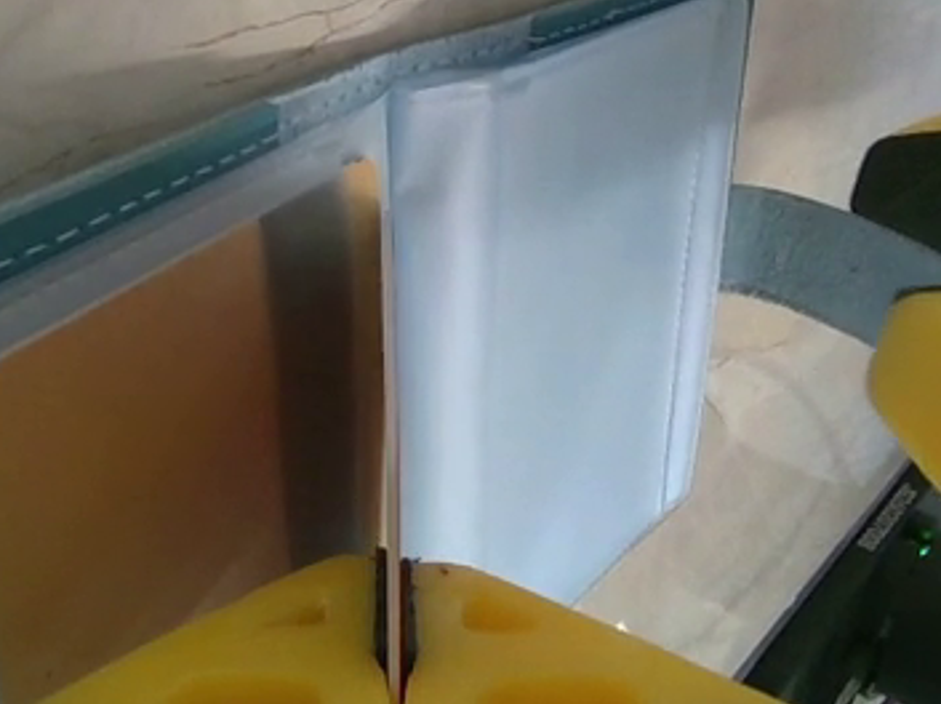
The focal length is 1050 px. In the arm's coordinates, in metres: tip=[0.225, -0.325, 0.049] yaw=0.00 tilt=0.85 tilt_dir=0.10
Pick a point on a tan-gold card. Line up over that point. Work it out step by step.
Tan-gold card: pixel (129, 438)
Spot straight below the gripper: (238, 522)
Offset right in the picture ≈ -0.012 m
Offset up in the picture ≈ 0.015 m
Picture right, in the arm's axes = (cos(yaw), sin(yaw)) = (cos(0.00), sin(0.00)) = (1.000, 0.000)
Picture up, in the arm's axes = (-sin(yaw), cos(yaw)) = (0.000, 1.000)
Move = offset right × picture right + offset up × picture up = -0.012 × (1.000, 0.000) + 0.015 × (0.000, 1.000) = (-0.012, 0.015) m
Target = tip + move = (0.225, -0.325) + (-0.012, 0.015) = (0.213, -0.310) m
Length of the move = √((-0.012)² + 0.015²) = 0.019 m
Already lined up (within 0.02 m)? 0.019 < 0.02, so yes
